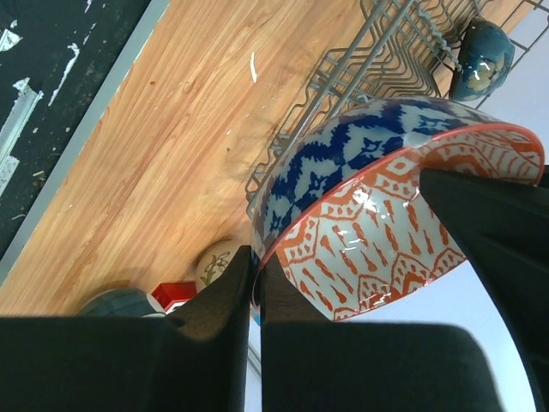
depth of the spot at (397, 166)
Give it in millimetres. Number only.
169

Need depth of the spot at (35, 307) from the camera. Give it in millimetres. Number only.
373

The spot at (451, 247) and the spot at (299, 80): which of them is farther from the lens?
spot at (299, 80)

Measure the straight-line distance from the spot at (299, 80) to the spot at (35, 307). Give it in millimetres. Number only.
364

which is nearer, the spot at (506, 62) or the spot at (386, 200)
spot at (386, 200)

